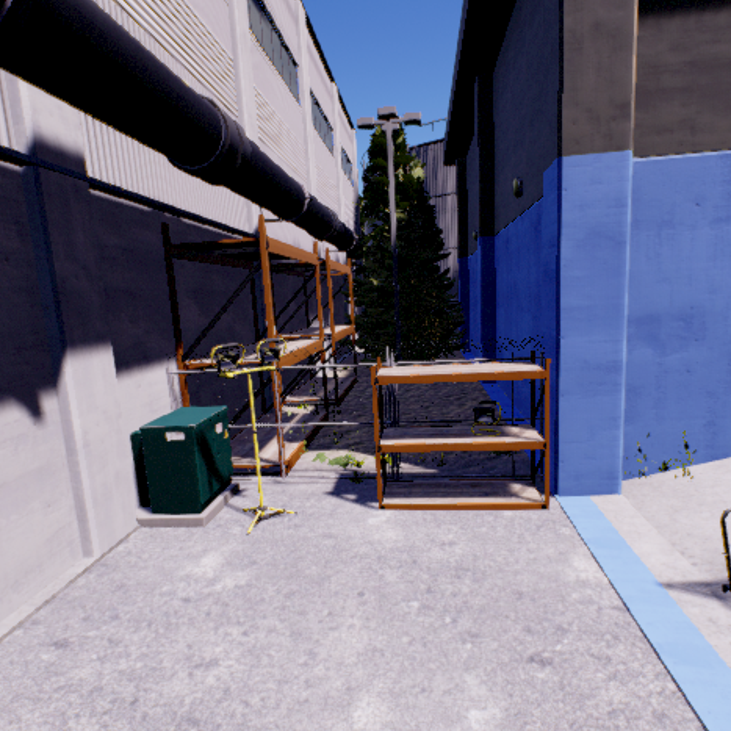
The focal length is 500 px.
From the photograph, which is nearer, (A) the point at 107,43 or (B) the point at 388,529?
(A) the point at 107,43

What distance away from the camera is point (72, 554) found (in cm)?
642

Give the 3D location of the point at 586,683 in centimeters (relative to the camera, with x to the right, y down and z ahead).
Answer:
(185, 267, 411)

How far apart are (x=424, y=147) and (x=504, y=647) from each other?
3021cm

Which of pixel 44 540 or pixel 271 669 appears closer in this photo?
pixel 271 669

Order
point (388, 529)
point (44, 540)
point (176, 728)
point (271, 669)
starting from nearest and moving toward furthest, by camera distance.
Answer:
point (176, 728) < point (271, 669) < point (44, 540) < point (388, 529)

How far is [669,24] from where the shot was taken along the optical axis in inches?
286

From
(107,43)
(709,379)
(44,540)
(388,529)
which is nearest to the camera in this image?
(107,43)

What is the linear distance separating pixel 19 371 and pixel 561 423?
24.0ft

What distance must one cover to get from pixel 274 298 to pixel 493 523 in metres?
10.9

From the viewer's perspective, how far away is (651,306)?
778 cm

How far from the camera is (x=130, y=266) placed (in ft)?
26.6

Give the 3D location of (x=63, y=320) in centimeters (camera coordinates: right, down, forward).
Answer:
(-376, -55, 623)

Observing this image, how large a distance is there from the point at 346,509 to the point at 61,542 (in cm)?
390

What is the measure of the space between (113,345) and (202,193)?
15.9 feet

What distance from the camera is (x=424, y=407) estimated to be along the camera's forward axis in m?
14.7

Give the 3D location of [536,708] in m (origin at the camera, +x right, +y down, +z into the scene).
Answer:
(1.36, 2.73, 3.88)

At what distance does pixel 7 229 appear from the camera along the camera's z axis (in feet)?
18.8

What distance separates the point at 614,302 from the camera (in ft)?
24.2

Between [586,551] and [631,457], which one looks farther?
[631,457]

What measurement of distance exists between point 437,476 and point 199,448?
13.3 feet

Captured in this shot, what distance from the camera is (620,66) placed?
22.8 feet

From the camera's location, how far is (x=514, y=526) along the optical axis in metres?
6.98
